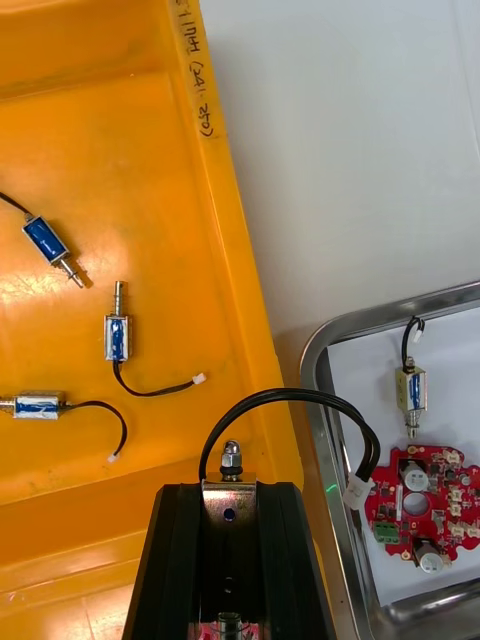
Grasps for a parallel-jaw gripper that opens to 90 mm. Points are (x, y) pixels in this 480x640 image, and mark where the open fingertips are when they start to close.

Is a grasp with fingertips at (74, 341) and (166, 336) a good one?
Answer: Yes

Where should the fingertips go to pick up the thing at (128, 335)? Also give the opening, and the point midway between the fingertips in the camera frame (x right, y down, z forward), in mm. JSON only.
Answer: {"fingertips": [[91, 342], [149, 338]], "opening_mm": 39, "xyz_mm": [-75, 21, 270]}

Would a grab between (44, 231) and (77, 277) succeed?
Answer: No

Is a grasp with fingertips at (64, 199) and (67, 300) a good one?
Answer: No

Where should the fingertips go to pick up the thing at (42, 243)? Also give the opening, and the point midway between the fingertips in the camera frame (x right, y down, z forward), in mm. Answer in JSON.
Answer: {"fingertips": [[38, 270], [84, 238]], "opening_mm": 38, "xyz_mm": [-113, -37, 263]}

